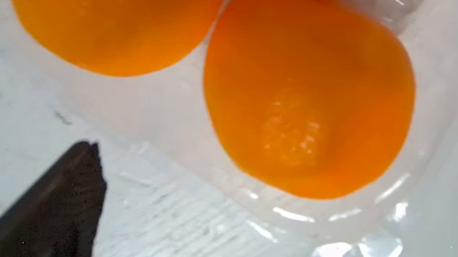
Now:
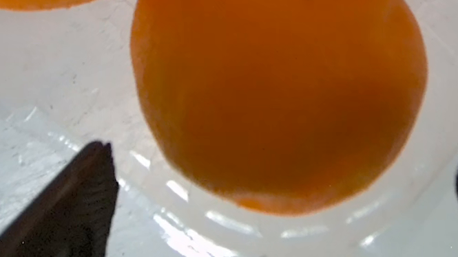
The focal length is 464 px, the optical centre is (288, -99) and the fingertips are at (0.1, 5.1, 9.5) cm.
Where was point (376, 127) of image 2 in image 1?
[380, 126]
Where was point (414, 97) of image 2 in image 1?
[408, 101]
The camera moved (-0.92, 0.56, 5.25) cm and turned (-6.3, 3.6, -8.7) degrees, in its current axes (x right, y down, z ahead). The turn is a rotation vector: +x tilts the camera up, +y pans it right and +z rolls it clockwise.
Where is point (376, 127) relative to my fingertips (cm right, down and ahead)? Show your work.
Same point in image 1: (380, 126)
Lens distortion: small
Corrected for the turn = (380, 126) rotated by (6.3, -3.6, 8.7) degrees = (317, 73)
Disparity in x = 317 − 376 = -59 px
Pixels from centre = 317 − 288 = 29 px
Depth = (focal length × move right − pixels from centre × move ahead) / disparity = (464 × (-0.92) − 29 × 5.25) / (-59) = (-426.88 − 152.25) / (-59) = -579.13 / (-59) = 9.8 cm
Right of the camera ≈ 1.9 cm
Down from the camera ≈ 4.5 cm
From the fingertips = (right, down, depth) − fingertips = (1.9, 4.5, 9.8) − (0.1, 5.1, 9.5) = (1.8, -0.6, 0.3) cm
Between the fingers? maybe
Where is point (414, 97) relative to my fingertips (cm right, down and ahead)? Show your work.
Same point in image 1: (408, 101)
Lens distortion: small
Corrected for the turn = (408, 101) rotated by (6.3, -3.6, 8.7) degrees = (347, 54)
Disparity in x = 347 − 414 = -67 px
Pixels from centre = 347 − 288 = 59 px
Depth = (focal length × move right − pixels from centre × move ahead) / disparity = (464 × (-0.92) − 59 × 5.25) / (-67) = (-426.88 − 309.75) / (-67) = -736.63 / (-67) = 11.0 cm
Right of the camera ≈ 3.0 cm
Down from the camera ≈ 4.4 cm
From the fingertips = (right, down, depth) − fingertips = (3.0, 4.4, 11.0) − (0.1, 5.1, 9.5) = (2.9, -0.7, 1.5) cm
Between the fingers? no
